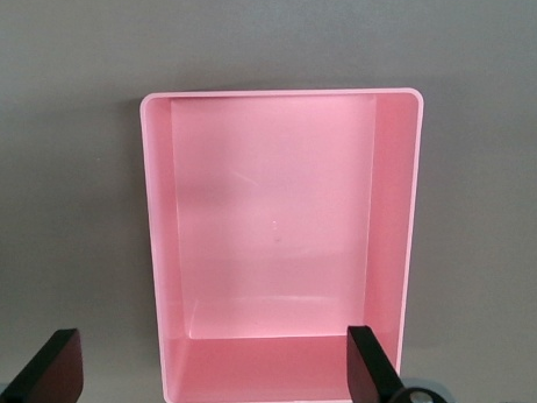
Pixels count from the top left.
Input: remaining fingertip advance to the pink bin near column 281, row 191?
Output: 34.1 centimetres
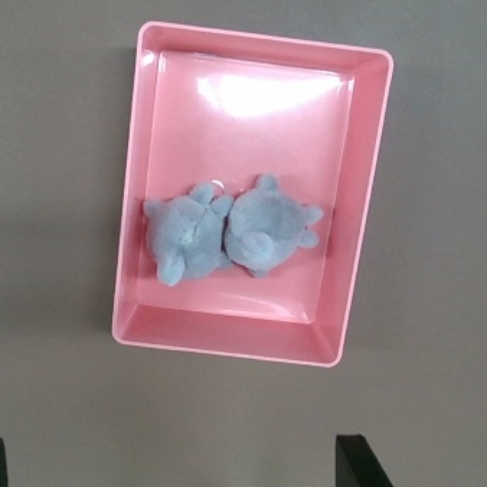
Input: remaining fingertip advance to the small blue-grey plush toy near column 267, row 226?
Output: 43.0 centimetres
